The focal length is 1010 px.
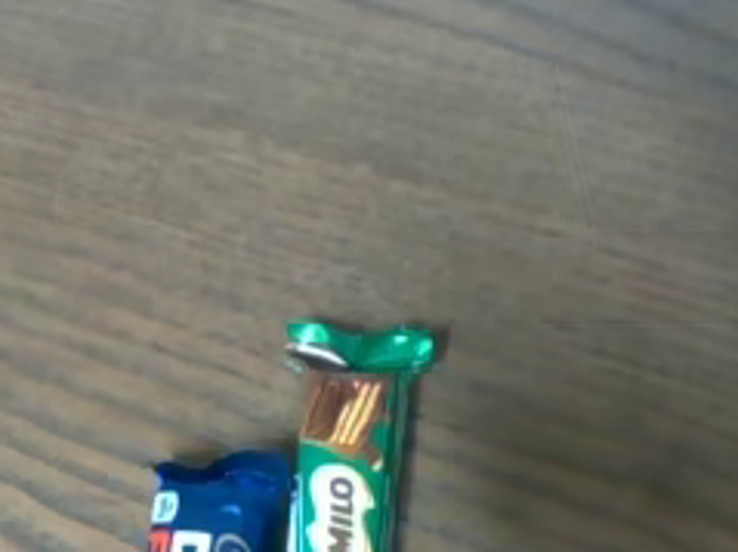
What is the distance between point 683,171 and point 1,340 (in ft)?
0.677

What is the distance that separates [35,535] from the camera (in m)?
0.267

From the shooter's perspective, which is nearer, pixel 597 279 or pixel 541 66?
pixel 597 279

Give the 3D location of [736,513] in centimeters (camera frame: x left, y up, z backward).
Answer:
(-9.5, -6.2, -25.5)

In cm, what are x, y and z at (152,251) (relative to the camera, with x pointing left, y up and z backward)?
(6.5, 0.7, -30.2)

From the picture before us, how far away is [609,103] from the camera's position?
12.30 inches

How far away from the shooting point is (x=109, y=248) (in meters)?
0.304

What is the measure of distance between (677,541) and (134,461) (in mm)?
147

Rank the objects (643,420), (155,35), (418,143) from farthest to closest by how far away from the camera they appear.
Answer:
(155,35) → (418,143) → (643,420)

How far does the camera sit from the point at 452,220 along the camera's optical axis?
0.299 meters

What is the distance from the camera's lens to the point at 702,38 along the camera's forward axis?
32.0 cm

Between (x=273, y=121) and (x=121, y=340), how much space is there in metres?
0.084

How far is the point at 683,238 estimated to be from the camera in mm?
291

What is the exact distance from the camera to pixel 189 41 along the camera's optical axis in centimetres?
33.5

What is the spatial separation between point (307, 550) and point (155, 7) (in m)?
0.195

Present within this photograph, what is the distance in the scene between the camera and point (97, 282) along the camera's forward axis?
29.9 centimetres

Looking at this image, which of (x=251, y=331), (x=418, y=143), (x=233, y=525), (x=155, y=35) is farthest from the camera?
(x=155, y=35)

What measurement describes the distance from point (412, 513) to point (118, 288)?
0.360 feet

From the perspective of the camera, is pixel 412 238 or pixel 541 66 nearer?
pixel 412 238

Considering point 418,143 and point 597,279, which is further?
point 418,143

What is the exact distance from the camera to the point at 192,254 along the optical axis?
301 millimetres

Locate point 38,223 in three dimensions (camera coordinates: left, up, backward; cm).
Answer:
(10.1, 1.5, -31.0)

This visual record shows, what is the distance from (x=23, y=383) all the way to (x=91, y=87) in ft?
0.334
